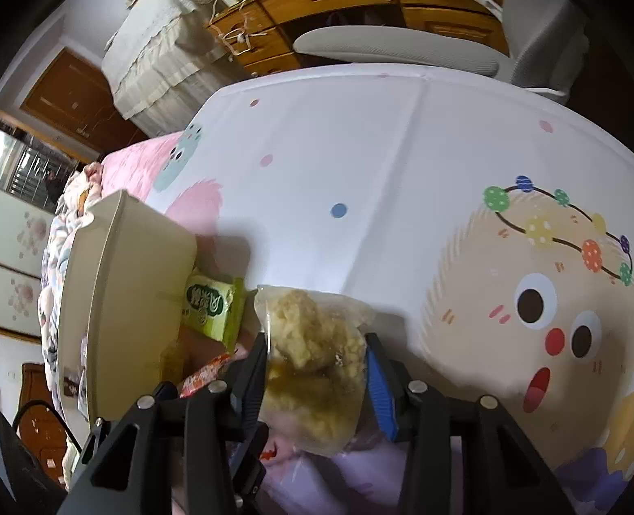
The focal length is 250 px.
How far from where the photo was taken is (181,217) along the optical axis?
23.3 cm

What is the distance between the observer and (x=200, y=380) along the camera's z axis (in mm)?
133

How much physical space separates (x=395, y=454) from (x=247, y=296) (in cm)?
13.7

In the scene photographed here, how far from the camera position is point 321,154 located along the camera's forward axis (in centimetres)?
17.6

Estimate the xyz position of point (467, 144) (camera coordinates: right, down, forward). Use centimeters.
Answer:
(9.8, -7.6, 13.1)

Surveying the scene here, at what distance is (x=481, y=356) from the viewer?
0.097m

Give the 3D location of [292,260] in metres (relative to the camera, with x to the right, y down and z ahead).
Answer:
(-0.015, 0.002, 0.158)

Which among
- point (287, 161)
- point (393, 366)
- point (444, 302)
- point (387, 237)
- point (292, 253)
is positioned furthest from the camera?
point (287, 161)

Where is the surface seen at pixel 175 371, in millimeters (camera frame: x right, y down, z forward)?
(-111, 87, 157)

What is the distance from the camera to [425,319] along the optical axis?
0.115 meters

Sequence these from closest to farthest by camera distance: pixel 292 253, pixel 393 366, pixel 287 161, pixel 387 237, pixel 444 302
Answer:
pixel 393 366 → pixel 444 302 → pixel 387 237 → pixel 292 253 → pixel 287 161

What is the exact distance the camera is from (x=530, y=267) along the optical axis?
3.82 inches

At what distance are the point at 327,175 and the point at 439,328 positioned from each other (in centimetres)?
12.0

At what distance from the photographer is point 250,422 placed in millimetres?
69

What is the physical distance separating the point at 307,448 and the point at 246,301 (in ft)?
0.336

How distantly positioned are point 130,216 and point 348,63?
0.863ft

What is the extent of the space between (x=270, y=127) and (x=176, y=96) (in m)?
1.490

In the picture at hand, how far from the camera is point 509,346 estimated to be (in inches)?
3.61

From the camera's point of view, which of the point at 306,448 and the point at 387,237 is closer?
the point at 306,448

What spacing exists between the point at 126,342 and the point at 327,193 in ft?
0.589

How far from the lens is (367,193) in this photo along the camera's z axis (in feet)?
0.492

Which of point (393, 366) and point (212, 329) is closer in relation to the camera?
point (393, 366)

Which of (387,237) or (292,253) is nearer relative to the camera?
(387,237)
